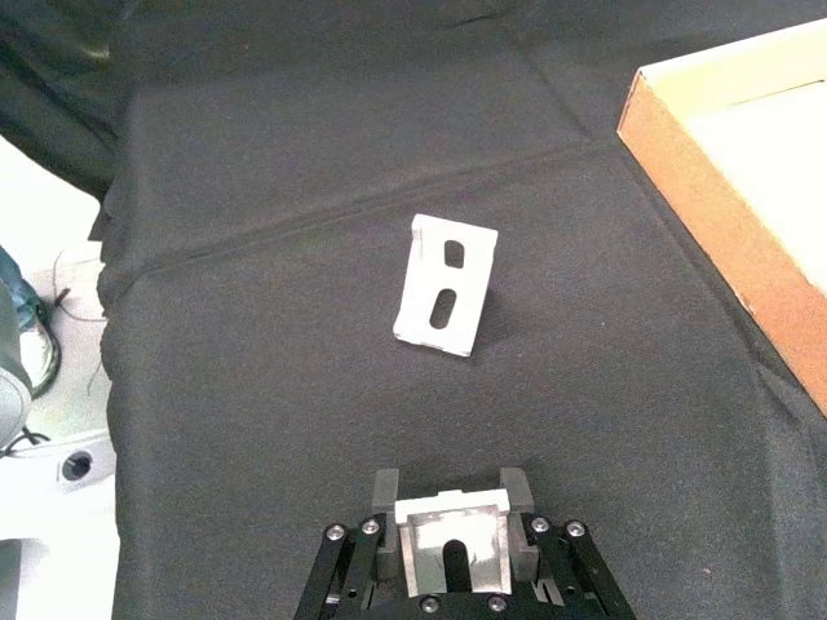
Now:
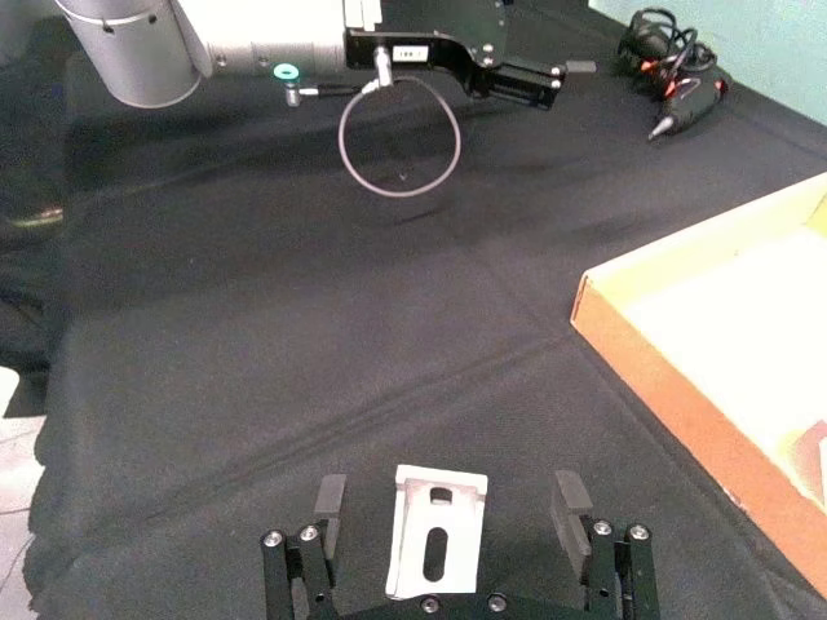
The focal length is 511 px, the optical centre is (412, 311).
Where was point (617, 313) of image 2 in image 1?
[665, 112]
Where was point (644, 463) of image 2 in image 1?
[662, 262]
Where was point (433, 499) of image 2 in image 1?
[450, 260]
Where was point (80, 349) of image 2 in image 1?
[142, 117]
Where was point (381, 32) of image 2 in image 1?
out of view
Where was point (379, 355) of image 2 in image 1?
[418, 145]
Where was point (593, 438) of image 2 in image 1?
[616, 237]
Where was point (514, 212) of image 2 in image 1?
[581, 22]
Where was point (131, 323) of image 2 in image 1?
[188, 98]
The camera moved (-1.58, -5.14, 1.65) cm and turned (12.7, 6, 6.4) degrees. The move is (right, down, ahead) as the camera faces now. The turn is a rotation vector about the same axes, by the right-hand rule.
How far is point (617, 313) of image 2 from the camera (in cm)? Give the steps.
Match in image 1: (665, 112)
Lens distortion: small
Corrected for the turn = (665, 112) rotated by (-12.7, -6, -6.4) degrees = (573, 218)
Disparity in y = 218 − 313 = -95 px
Pixels from centre = 218 − 311 = -93 px
Depth = (focal length × move down − pixels from centre × move ahead) / disparity = (511 × (-5.14) − (-93) × 1.65) / (-95) = (-2626.54 − (-153.45)) / (-95) = -2473.09 / (-95) = 26.0 cm
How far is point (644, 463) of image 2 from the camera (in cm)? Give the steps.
Match in image 1: (662, 262)
Lens distortion: small
Corrected for the turn = (662, 262) rotated by (-12.7, -6, -6.4) degrees = (598, 352)
Disparity in y = 352 − 463 = -111 px
Pixels from centre = 352 − 311 = 41 px
Depth = (focal length × move down − pixels from centre × move ahead) / disparity = (511 × (-5.14) − 41 × 1.65) / (-111) = (-2626.54 − 67.65) / (-111) = -2694.19 / (-111) = 24.3 cm
